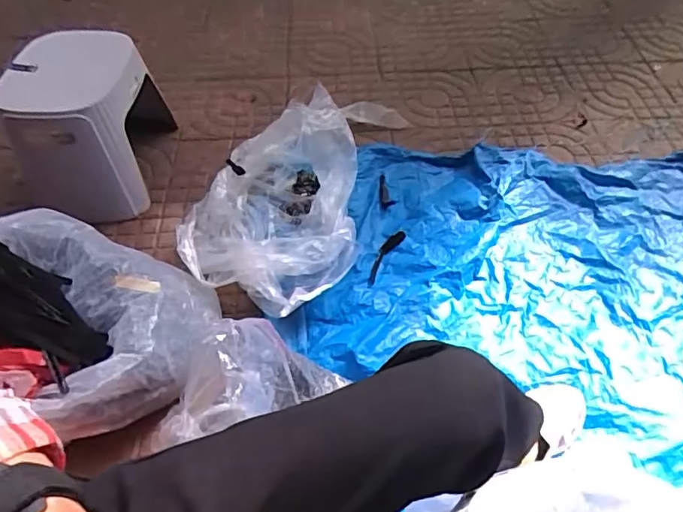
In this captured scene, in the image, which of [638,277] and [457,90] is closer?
[638,277]

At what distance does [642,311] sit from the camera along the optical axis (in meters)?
0.938

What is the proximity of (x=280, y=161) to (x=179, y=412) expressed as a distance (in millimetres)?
599

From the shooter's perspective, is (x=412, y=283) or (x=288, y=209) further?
(x=288, y=209)

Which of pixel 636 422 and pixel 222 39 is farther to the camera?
pixel 222 39

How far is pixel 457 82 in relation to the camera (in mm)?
1407

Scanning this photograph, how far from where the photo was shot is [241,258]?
89.8 centimetres

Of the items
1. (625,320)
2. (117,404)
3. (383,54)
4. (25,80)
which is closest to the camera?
(117,404)

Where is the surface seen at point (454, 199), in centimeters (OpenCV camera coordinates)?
(23.4, -11.7, 108.1)

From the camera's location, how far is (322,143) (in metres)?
1.075

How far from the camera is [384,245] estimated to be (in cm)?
104.5

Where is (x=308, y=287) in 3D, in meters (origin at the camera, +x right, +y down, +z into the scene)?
(-0.057, 0.055, 0.952)

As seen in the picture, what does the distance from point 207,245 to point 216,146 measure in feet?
1.361

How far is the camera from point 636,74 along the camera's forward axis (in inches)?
56.96

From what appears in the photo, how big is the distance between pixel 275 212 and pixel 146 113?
1.499ft

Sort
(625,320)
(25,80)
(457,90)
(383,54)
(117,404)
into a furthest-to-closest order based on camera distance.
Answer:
(383,54) → (457,90) → (25,80) → (625,320) → (117,404)

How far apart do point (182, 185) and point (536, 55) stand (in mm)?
1065

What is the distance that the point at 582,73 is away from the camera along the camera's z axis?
145.6 centimetres

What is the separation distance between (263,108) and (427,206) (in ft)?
1.636

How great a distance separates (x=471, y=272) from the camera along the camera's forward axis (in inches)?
39.30

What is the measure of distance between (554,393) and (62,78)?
1.056 m

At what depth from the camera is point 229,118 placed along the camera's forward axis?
132.3 centimetres

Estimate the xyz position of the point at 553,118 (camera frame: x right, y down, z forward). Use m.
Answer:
(0.534, -0.345, 1.305)
